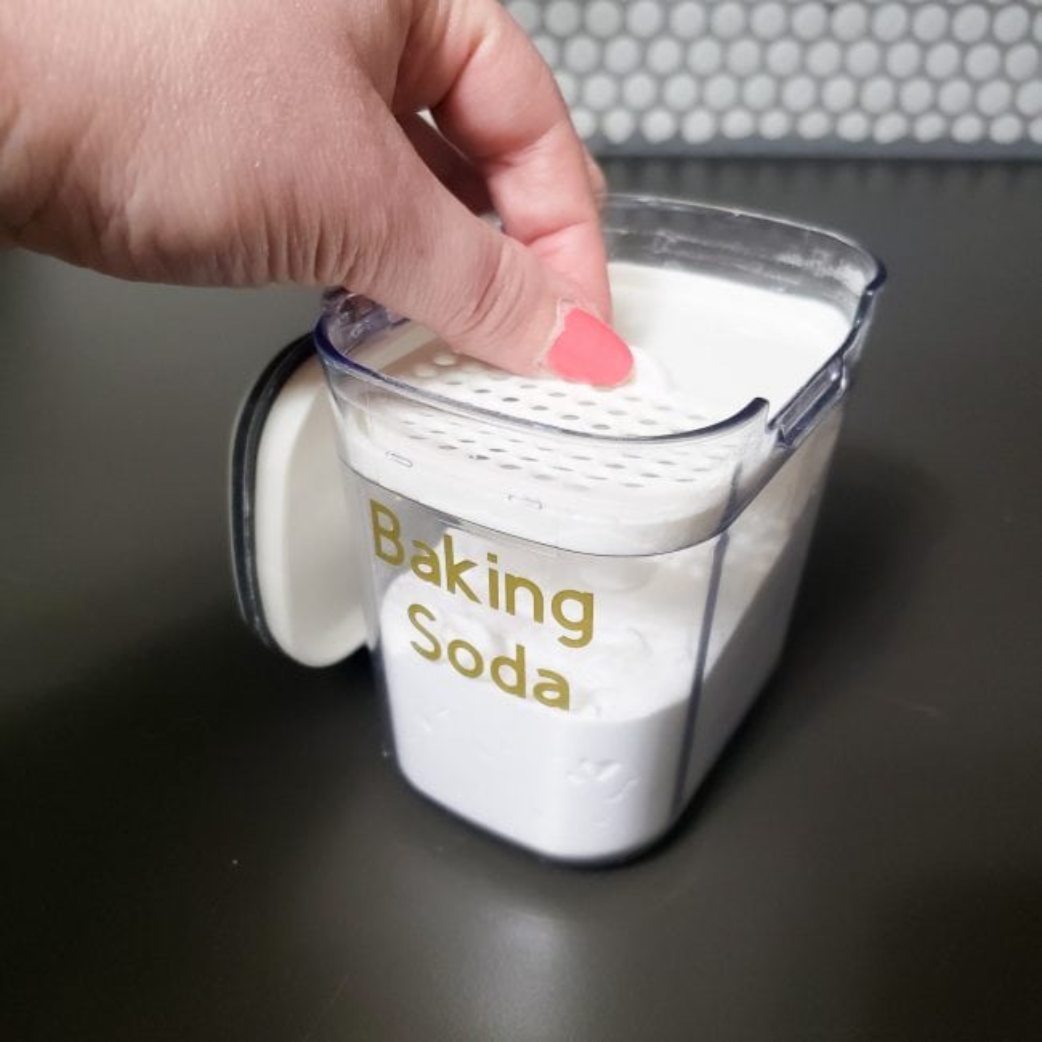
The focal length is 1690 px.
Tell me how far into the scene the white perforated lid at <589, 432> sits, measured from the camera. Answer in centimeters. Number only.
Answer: 30.4
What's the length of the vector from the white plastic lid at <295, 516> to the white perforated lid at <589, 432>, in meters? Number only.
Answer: 0.070
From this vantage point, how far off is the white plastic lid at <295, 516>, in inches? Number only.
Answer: 13.4
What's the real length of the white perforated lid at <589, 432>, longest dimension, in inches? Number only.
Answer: 3.5
